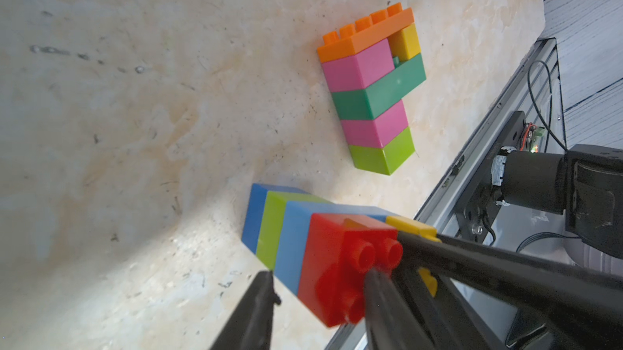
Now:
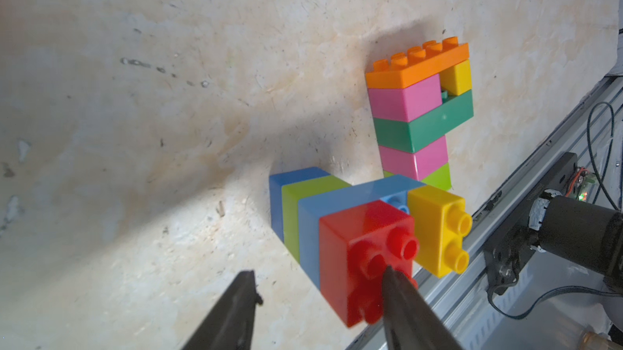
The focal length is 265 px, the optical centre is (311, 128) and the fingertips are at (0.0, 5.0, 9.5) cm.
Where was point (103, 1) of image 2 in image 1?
out of view
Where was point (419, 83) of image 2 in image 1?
[369, 48]
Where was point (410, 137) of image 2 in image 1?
[368, 103]
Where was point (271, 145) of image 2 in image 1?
[226, 130]
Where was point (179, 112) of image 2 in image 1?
[113, 103]
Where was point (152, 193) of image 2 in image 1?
[91, 197]
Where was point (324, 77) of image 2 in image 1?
[274, 55]
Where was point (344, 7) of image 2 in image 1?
out of view
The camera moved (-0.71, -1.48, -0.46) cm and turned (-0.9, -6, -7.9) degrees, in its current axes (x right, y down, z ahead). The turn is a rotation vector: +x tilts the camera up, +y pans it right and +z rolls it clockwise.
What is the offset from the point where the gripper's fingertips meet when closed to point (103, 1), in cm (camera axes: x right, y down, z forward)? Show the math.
Same point in image 1: out of view, so can't triangulate
Depth ≈ 10.2 cm
Right of the camera ≈ -8.0 cm
Down from the camera ≈ -4.6 cm
From the fingertips = (right, down, depth) − fingertips = (-8.0, -4.6, 10.2) − (0.0, 5.0, 9.5) = (-8.0, -9.6, 0.7) cm
Between the fingers? no
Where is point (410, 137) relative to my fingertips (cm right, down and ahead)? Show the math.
Same point in image 1: (368, 103)
Lens distortion: small, but non-square pixels can throw off triangulation
Depth ≈ 15.3 cm
Right of the camera = (x − centre x) × depth / focal length = (410 − 311) × 15.3 / 265 = 5.7 cm
Down from the camera = (y − centre y) × depth / focal length = (137 − 128) × 15.3 / 265 = 0.5 cm
From the fingertips = (right, down, depth) − fingertips = (5.7, 0.5, 15.3) − (0.0, 5.0, 9.5) = (5.7, -4.5, 5.8) cm
Between the fingers? no
